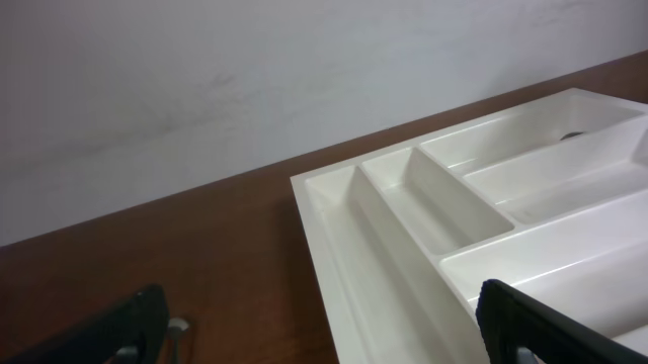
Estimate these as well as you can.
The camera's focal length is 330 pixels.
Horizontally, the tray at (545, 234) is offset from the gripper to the right.
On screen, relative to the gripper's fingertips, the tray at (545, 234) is higher.
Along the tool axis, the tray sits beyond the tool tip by 16 centimeters.
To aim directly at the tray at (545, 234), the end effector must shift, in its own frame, down.
